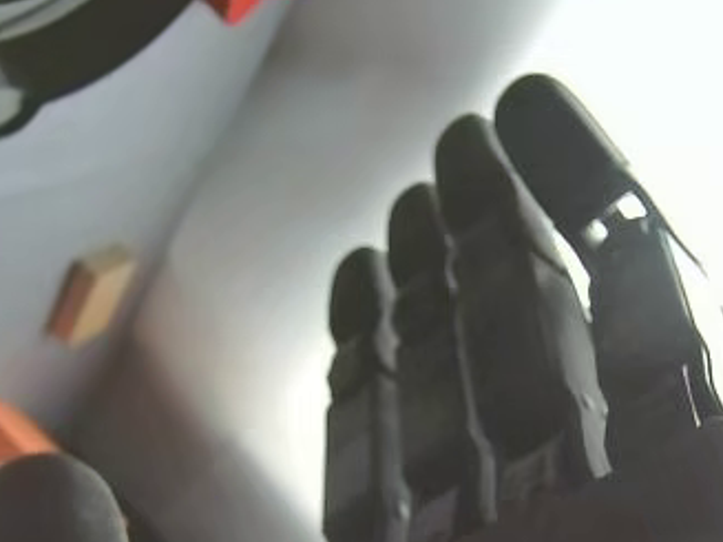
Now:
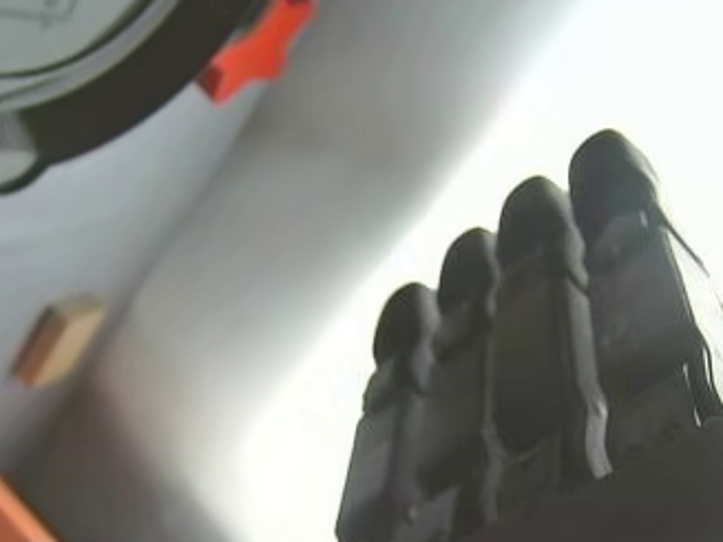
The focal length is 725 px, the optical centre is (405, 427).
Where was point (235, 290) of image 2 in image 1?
[269, 234]
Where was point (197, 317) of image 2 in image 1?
[233, 265]
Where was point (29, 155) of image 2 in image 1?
[18, 94]
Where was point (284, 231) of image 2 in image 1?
[316, 166]
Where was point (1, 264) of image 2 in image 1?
[15, 217]
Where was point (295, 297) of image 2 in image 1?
[331, 239]
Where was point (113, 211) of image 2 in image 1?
[132, 153]
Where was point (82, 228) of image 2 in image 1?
[100, 174]
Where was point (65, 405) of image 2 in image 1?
[109, 361]
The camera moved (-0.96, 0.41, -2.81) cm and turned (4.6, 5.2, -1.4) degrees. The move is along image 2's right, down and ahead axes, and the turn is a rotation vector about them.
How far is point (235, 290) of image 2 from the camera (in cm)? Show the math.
In image 1: (269, 234)
Lens distortion: small
Corrected for the turn = (269, 234) rotated by (-4.6, -5.2, 1.4) degrees = (207, 288)
Parallax in x = 207 − 235 = -28 px
Pixels from centre = 207 − 405 = -198 px
Depth = (focal length × move right − pixels from centre × move ahead) / parallax = (725 × (-0.96) − (-198) × (-2.81)) / (-28) = (-696 − 556.38) / (-28) = -1252.38 / (-28) = 44.7 cm
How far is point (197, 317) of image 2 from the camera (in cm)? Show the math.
In image 1: (233, 265)
Lens distortion: small
Corrected for the turn = (233, 265) rotated by (-4.6, -5.2, 1.4) degrees = (168, 317)
Parallax in x = 168 − 197 = -29 px
Pixels from centre = 168 − 405 = -237 px
Depth = (focal length × move right − pixels from centre × move ahead) / parallax = (725 × (-0.96) − (-237) × (-2.81)) / (-29) = (-696 − 665.97) / (-29) = -1361.97 / (-29) = 47.0 cm
